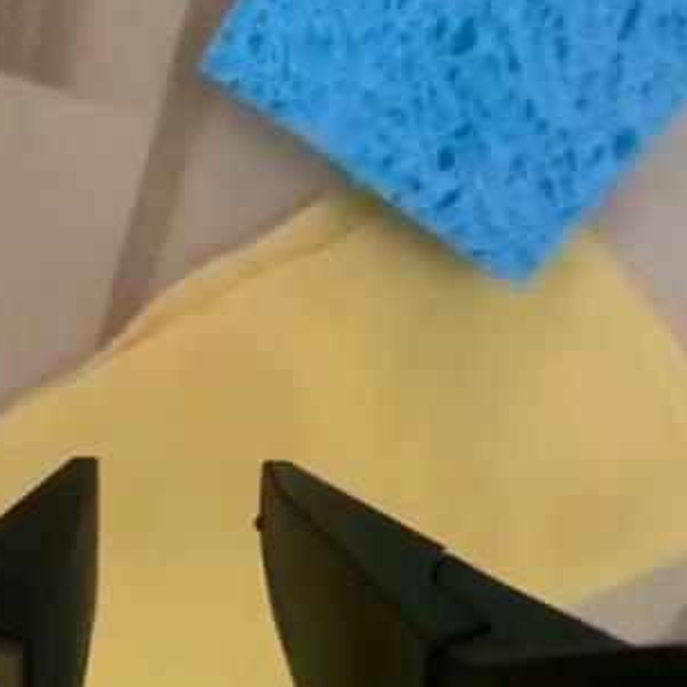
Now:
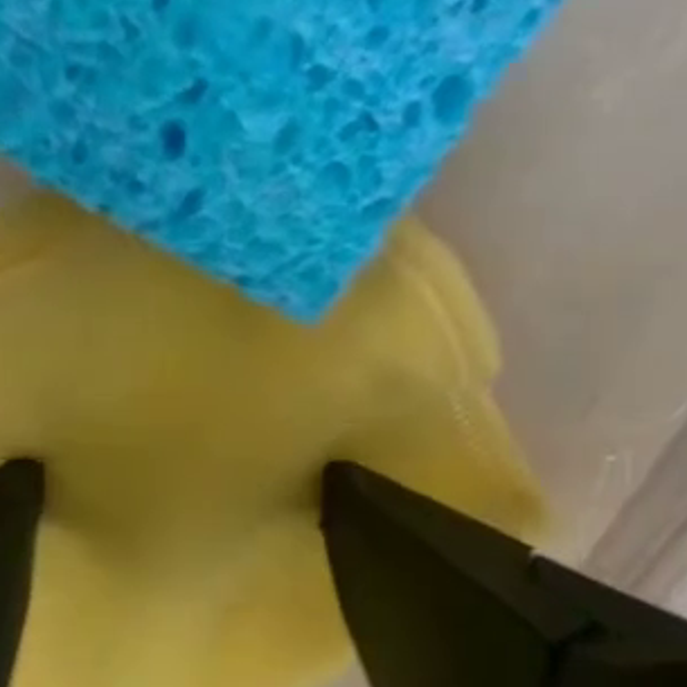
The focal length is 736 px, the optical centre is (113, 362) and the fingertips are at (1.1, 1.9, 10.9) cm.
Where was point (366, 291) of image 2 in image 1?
[557, 274]
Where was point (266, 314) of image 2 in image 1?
[486, 285]
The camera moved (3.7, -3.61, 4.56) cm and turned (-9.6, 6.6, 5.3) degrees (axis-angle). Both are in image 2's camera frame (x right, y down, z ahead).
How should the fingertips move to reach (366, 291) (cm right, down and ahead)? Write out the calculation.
Match in image 1: (557, 274)
Lens distortion: small
Corrected for the turn = (557, 274) rotated by (9.6, -6.6, -5.3) degrees = (447, 118)
Parallax in y = 118 − 291 = -173 px
Pixels from centre = 118 − 362 = -244 px
Depth = (focal length × move down − pixels from centre × move ahead) / parallax = (736 × (-3.61) − (-244) × 4.56) / (-173) = (-2656.96 − (-1112.64)) / (-173) = -1544.32 / (-173) = 8.9 cm
Right of the camera = (x − centre x) × depth / focal length = (366 − 113) × 8.9 / 736 = 3.1 cm
Down from the camera = (y − centre y) × depth / focal length = (291 − 362) × 8.9 / 736 = -0.9 cm
From the fingertips = (right, down, depth) − fingertips = (3.1, -0.9, 8.9) − (1.1, 1.9, 10.9) = (2.0, -2.8, -2.0) cm
Would the fingertips close on that exact spot? no
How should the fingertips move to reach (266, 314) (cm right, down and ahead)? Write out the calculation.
Match in image 1: (486, 285)
Lens distortion: small
Corrected for the turn = (486, 285) rotated by (9.6, -6.6, -5.3) degrees = (382, 134)
Parallax in y = 134 − 314 = -180 px
Pixels from centre = 134 − 362 = -228 px
Depth = (focal length × move down − pixels from centre × move ahead) / parallax = (736 × (-3.61) − (-228) × 4.56) / (-180) = (-2656.96 − (-1039.68)) / (-180) = -1617.28 / (-180) = 9.0 cm
Right of the camera = (x − centre x) × depth / focal length = (266 − 113) × 9.0 / 736 = 1.9 cm
Down from the camera = (y − centre y) × depth / focal length = (314 − 362) × 9.0 / 736 = -0.6 cm
From the fingertips = (right, down, depth) − fingertips = (1.9, -0.6, 9.0) − (1.1, 1.9, 10.9) = (0.8, -2.5, -1.9) cm
Would the fingertips close on that exact spot? no
